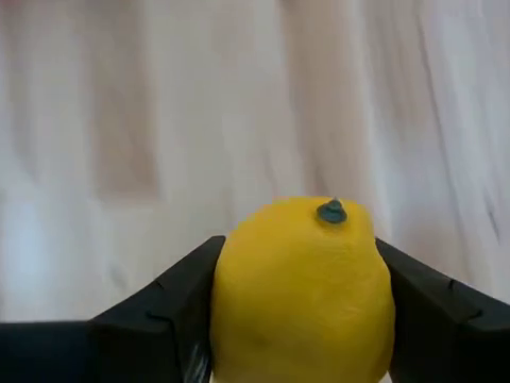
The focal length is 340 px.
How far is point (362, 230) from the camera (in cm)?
8.4
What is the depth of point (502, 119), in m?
0.175
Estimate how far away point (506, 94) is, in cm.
17.5
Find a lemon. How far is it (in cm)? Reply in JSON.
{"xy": [303, 314], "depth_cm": 7.3}
